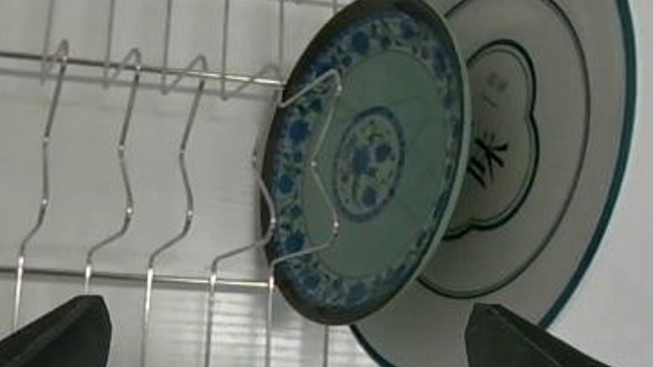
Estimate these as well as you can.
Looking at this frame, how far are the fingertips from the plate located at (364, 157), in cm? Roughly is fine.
approximately 18 centimetres

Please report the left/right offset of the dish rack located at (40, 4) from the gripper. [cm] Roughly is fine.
left 13 centimetres

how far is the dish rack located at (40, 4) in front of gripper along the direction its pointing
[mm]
approximately 260 millimetres

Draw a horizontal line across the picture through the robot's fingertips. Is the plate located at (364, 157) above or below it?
above

